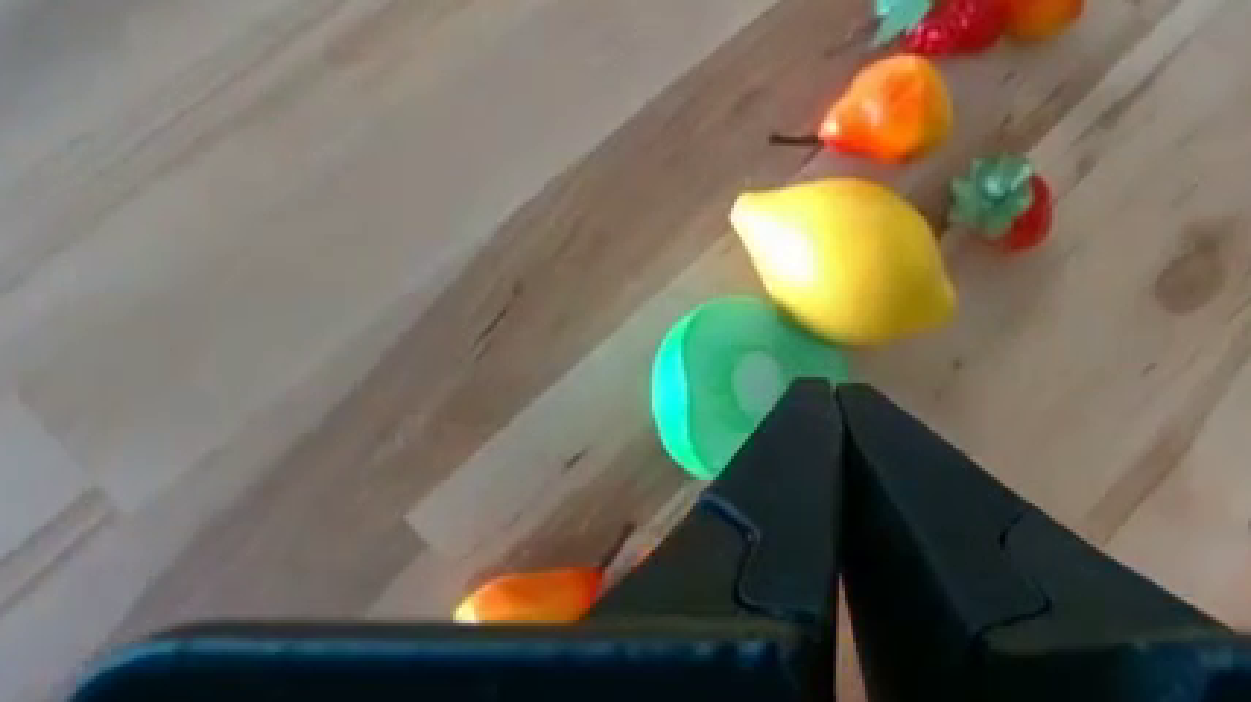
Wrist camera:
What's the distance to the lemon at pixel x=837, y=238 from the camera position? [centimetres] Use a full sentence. From where the picture was taken, the lemon at pixel x=837, y=238 is about 24.1 centimetres away.
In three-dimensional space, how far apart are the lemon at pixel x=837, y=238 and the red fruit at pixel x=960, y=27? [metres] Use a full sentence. The lemon at pixel x=837, y=238 and the red fruit at pixel x=960, y=27 sit about 0.090 metres from each other.
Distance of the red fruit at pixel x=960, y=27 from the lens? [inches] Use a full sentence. From the viewpoint of this photo, the red fruit at pixel x=960, y=27 is 11.3 inches away.
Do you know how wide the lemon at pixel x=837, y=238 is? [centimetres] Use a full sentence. The real width of the lemon at pixel x=837, y=238 is roughly 4.6 centimetres.
